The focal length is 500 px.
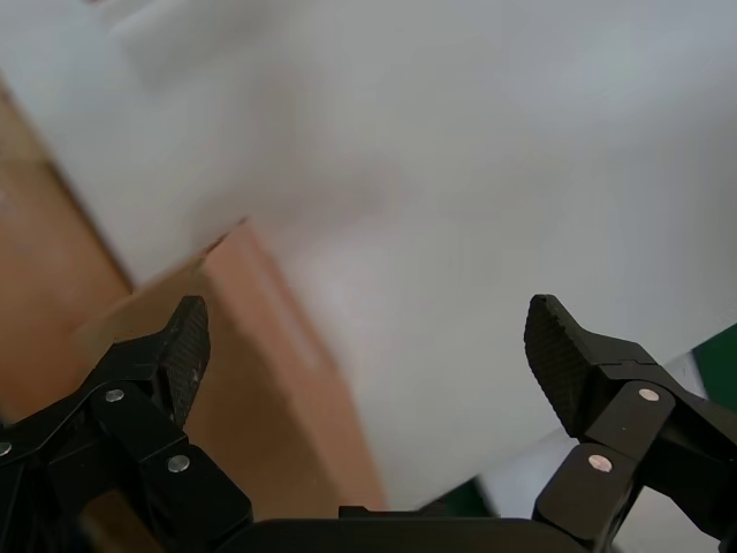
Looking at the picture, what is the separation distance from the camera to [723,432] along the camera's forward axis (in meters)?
0.101

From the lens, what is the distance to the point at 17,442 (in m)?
0.089

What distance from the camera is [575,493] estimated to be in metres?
0.081

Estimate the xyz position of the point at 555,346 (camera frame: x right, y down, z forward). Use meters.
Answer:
(0.052, 0.019, 0.143)

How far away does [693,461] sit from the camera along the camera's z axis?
0.335 ft

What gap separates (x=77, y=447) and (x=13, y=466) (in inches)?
0.47

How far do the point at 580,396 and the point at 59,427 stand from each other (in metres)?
0.119

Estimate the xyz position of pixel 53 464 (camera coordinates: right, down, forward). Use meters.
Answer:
(-0.060, 0.036, 0.089)

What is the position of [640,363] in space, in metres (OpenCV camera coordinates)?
(0.064, 0.021, 0.124)

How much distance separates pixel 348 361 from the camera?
1.430 feet

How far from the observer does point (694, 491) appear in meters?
0.104

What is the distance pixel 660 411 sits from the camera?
104 millimetres

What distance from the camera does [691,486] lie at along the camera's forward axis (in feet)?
0.342

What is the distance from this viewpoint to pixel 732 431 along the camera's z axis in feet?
0.332
